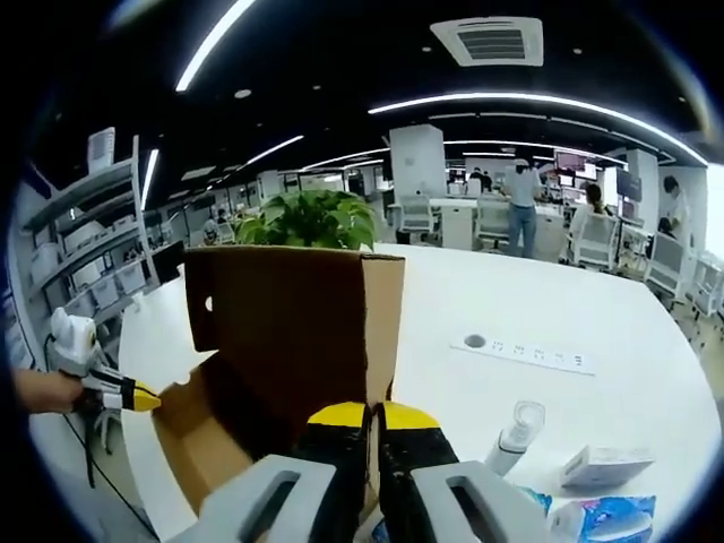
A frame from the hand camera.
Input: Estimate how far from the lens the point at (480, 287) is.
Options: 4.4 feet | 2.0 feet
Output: 2.0 feet
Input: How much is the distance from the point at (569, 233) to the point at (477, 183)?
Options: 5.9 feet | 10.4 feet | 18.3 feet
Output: 10.4 feet
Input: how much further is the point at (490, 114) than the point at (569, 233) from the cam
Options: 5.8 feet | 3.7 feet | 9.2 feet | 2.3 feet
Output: 5.8 feet
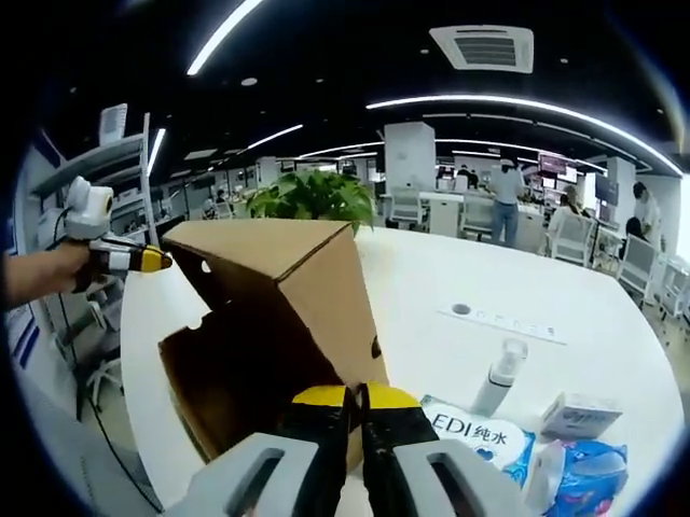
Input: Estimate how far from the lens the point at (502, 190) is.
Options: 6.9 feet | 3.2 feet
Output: 6.9 feet
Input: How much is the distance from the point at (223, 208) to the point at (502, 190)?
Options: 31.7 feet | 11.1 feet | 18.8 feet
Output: 18.8 feet
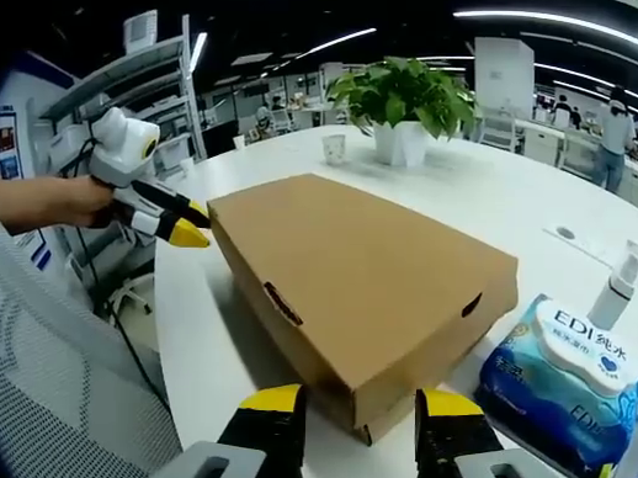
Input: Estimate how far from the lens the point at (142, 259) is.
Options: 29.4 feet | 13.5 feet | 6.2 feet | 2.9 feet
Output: 6.2 feet
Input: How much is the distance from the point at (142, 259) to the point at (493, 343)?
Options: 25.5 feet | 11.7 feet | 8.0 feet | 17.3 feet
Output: 8.0 feet
